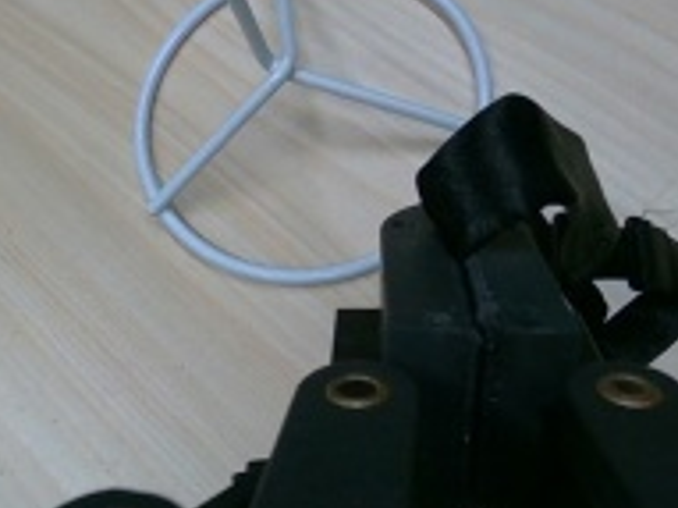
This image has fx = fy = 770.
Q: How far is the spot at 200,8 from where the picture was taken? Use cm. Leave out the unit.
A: 30.9
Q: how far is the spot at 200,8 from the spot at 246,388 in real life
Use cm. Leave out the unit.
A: 15.3
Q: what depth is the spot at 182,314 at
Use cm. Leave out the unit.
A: 27.4
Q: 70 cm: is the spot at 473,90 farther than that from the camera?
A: No
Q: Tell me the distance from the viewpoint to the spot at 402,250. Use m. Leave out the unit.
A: 0.103
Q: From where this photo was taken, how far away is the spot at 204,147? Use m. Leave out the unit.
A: 0.272
